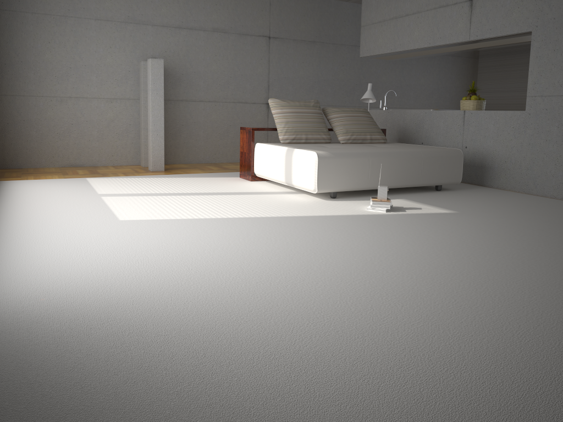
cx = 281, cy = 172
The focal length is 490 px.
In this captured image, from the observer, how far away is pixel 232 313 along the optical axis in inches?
87.3

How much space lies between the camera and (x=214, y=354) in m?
1.84

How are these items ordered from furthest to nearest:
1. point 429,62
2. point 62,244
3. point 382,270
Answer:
point 429,62
point 62,244
point 382,270

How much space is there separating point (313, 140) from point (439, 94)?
18.7 feet

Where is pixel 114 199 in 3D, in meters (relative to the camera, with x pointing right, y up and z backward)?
(-1.70, -0.28, -4.96)

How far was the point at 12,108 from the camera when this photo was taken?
284 inches

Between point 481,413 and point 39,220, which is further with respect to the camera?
point 39,220

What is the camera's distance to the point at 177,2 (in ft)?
26.7

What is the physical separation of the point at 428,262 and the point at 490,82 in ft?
30.9

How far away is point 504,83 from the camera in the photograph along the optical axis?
10.9m

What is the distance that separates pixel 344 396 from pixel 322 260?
148cm

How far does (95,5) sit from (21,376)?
7058 millimetres

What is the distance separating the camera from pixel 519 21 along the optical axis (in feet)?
19.6

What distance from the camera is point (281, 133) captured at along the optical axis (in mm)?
6347

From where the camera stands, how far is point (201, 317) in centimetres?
216

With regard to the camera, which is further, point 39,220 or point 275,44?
point 275,44

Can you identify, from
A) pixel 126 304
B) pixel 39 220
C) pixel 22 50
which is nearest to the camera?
pixel 126 304

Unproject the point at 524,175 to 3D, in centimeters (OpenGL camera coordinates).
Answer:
(299, -4, -599)

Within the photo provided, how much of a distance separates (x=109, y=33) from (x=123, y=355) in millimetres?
6905

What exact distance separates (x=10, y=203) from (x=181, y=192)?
171cm

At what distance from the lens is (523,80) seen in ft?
34.4

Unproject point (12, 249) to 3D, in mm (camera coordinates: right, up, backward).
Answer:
(-1735, -501, -3134)

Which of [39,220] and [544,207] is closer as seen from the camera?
[39,220]
